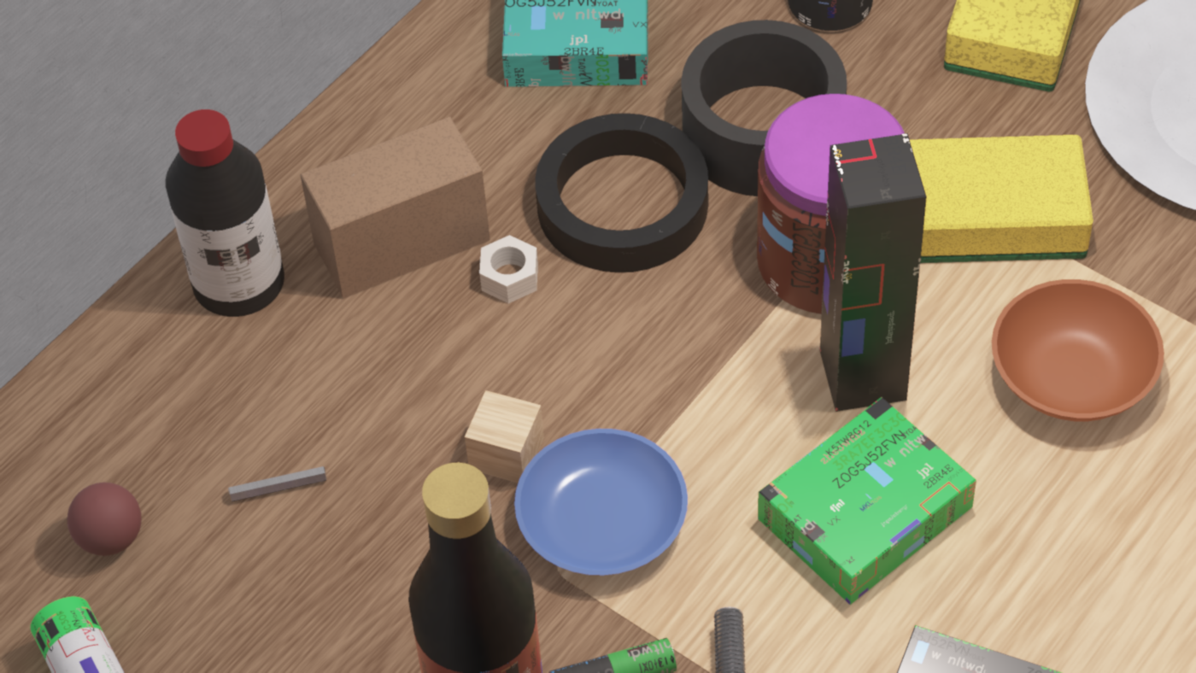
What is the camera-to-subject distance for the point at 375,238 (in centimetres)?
155.5

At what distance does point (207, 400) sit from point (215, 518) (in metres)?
0.08

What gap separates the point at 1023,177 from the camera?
1573 millimetres

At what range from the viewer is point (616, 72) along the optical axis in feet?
5.45

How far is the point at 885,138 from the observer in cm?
140.0

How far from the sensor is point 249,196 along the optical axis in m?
1.51

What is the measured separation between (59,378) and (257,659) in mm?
225

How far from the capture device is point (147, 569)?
4.860 ft

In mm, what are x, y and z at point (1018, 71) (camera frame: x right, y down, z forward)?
(255, -161, 1649)

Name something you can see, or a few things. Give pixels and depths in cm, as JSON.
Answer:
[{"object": "bowl", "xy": [600, 501], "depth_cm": 149.1}]

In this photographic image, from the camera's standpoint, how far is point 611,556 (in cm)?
147.0

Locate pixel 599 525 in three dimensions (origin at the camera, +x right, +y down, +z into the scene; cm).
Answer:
(0.1, 10.3, 148.2)

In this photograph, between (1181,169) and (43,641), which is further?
(1181,169)

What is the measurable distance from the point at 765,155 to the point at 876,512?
207 mm

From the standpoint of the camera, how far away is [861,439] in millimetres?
1478

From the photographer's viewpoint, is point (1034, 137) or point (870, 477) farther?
point (1034, 137)

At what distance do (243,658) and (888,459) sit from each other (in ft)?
1.18
